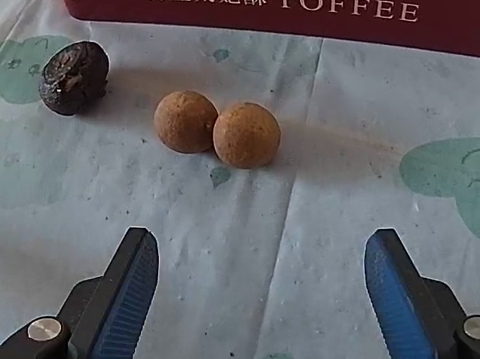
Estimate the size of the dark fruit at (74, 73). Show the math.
True size ≈ 3.1 cm
Edges: (69, 115), (79, 41)
Apparent size = √((79 − 69)² + (115 − 41)²) = 75 px
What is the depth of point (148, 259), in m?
0.108
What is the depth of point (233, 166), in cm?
16.2
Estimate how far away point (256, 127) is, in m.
0.156
